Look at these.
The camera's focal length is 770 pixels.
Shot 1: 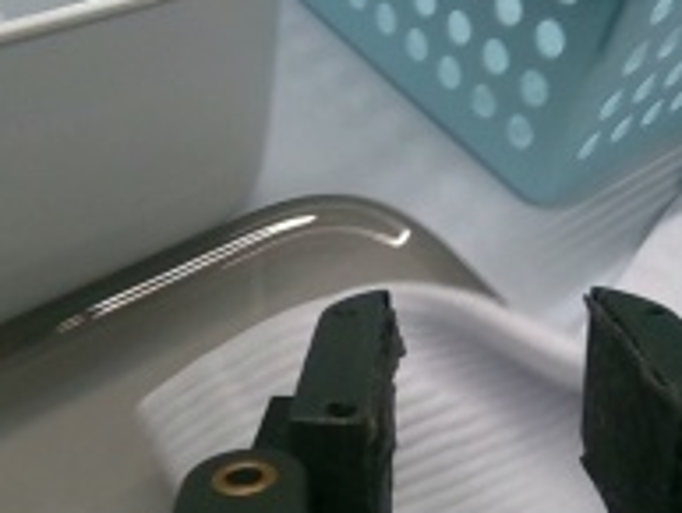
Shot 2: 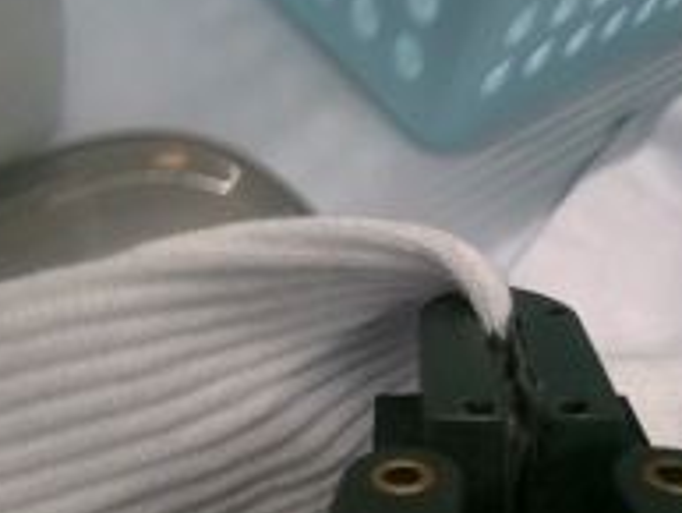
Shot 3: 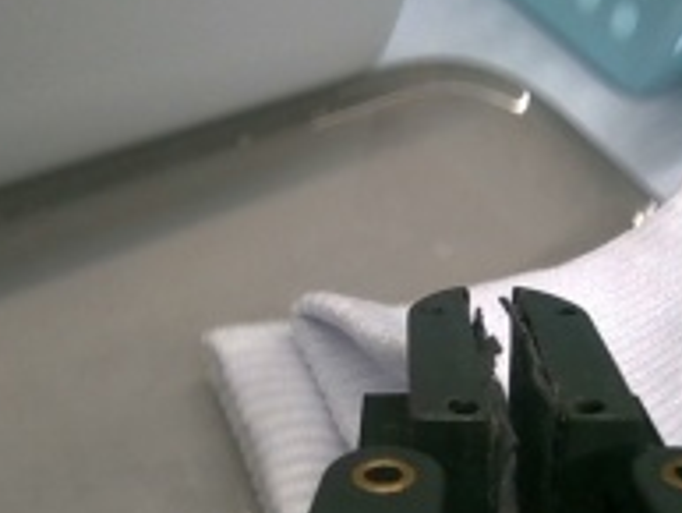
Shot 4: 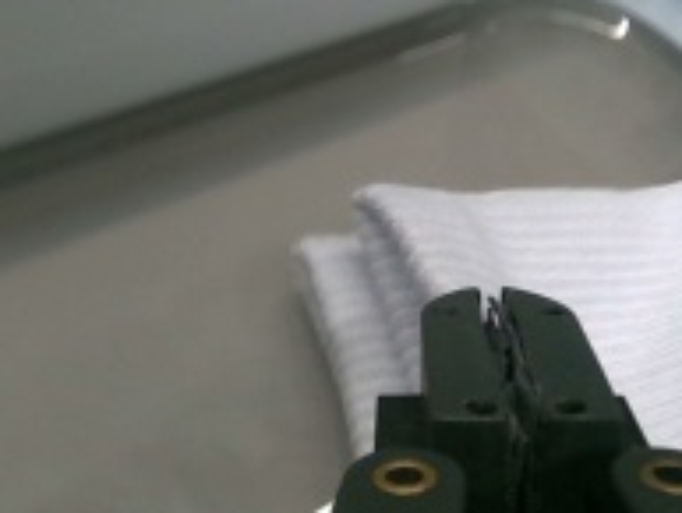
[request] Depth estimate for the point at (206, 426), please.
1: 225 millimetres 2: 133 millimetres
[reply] 2
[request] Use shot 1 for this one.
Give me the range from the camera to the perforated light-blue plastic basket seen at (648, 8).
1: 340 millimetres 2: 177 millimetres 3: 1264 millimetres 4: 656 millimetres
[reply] 2
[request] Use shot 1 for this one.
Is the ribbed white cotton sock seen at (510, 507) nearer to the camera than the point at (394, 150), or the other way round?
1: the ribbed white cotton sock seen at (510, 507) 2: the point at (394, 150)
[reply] 1
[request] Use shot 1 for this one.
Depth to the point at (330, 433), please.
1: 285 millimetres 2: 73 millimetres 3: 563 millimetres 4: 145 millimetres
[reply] 2
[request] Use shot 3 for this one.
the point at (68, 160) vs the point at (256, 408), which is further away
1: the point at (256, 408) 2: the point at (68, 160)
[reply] 2
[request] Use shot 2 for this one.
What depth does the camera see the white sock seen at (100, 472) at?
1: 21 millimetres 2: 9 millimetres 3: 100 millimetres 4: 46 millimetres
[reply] 3
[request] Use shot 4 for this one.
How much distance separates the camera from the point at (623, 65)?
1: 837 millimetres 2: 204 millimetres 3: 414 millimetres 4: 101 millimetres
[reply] 2
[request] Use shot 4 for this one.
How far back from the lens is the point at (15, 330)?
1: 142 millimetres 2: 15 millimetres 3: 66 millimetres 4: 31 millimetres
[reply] 1
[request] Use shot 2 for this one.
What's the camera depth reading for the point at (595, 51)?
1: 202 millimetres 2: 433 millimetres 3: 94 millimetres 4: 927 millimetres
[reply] 1
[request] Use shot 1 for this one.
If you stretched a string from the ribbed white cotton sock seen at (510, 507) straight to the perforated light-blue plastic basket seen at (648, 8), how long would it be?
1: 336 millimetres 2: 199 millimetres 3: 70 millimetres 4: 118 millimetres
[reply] 4
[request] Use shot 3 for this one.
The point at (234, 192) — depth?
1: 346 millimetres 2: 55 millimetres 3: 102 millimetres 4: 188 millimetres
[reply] 4
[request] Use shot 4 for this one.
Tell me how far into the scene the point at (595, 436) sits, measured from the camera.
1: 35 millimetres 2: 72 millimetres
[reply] 2
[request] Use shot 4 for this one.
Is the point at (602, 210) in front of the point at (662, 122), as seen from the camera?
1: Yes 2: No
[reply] 1
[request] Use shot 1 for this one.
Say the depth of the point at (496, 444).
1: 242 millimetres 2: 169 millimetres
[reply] 2
